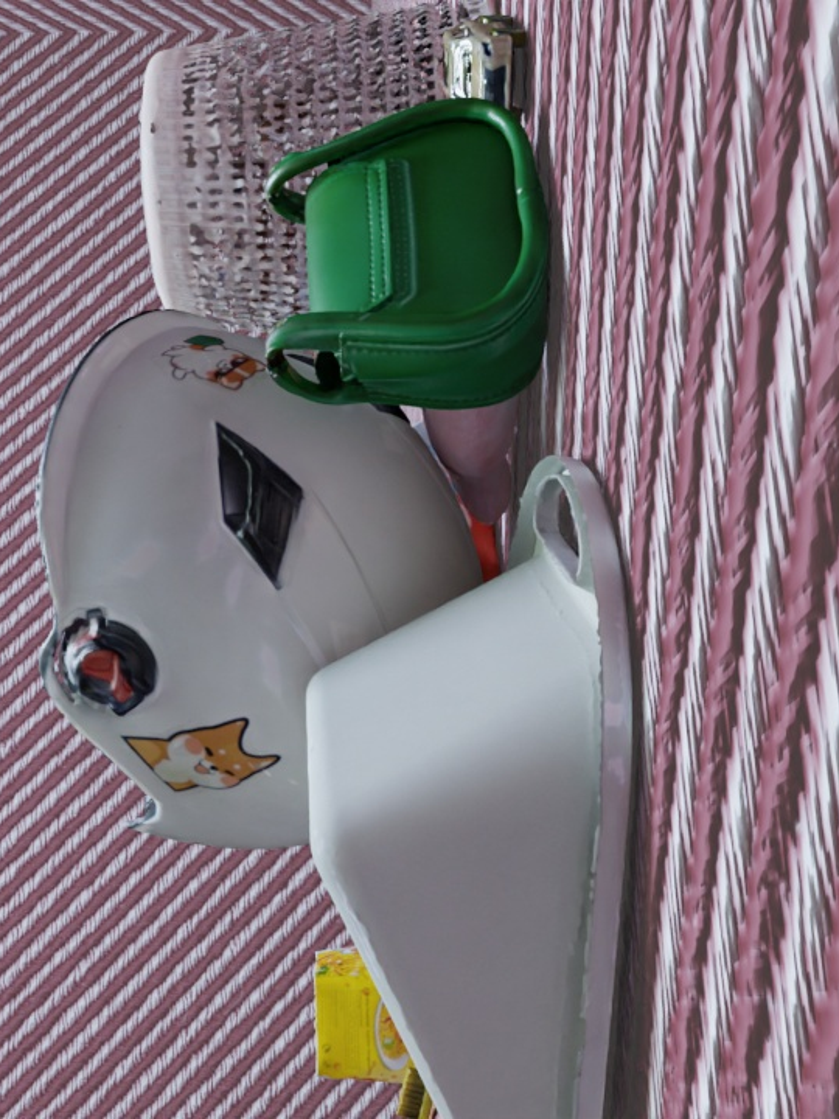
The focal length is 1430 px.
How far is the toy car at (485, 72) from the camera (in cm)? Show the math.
Edge pixels: (510, 15), (510, 110)
Physical size ≈ 4.4 cm
Apparent size = 110 − 15 = 95 px
Distance from the camera = focal length × physical size / apparent size = 1430 × 4.4 / 95 = 66.2 cm
